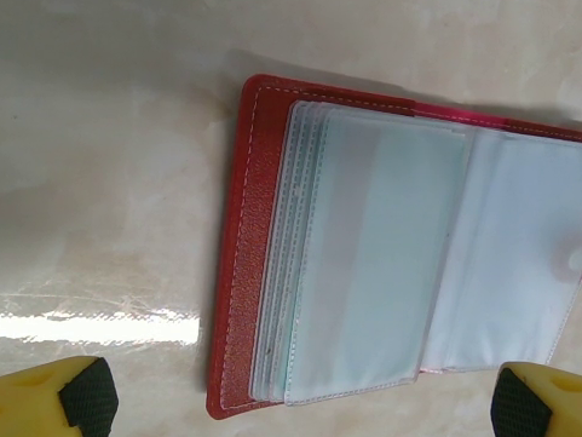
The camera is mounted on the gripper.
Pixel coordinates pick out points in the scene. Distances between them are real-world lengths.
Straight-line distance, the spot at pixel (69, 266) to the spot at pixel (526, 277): 15.9 centimetres.
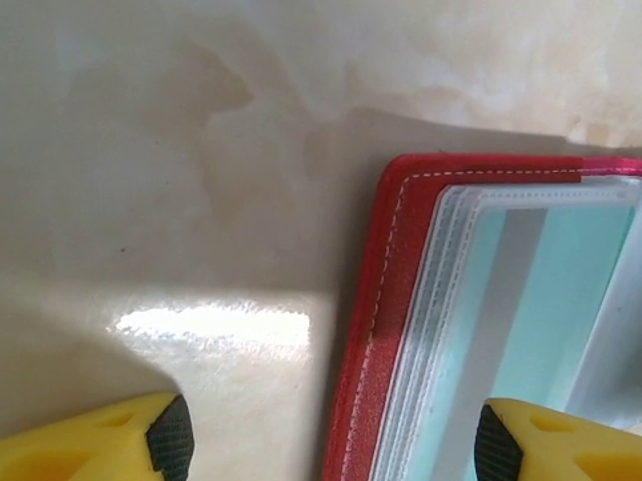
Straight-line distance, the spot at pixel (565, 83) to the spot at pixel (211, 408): 9.9 centimetres.
